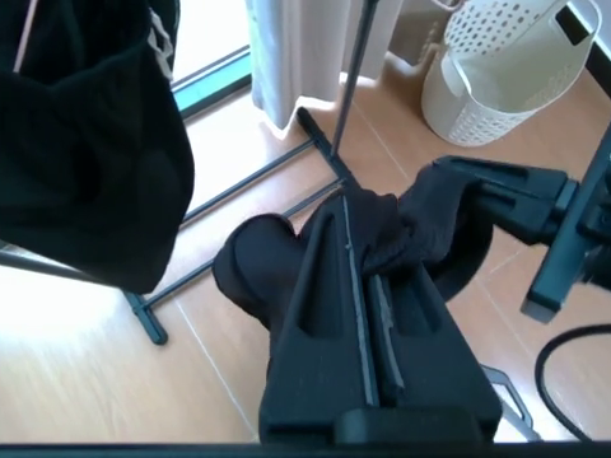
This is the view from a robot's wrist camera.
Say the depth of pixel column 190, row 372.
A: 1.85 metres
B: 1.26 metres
B
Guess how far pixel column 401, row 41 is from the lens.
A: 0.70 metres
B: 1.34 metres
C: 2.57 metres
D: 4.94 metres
B
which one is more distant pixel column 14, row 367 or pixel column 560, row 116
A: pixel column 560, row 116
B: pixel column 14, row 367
A
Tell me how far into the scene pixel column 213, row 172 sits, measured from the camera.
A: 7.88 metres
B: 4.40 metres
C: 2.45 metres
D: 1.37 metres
D
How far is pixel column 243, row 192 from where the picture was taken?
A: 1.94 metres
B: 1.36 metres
B
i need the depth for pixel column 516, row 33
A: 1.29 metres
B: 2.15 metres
A
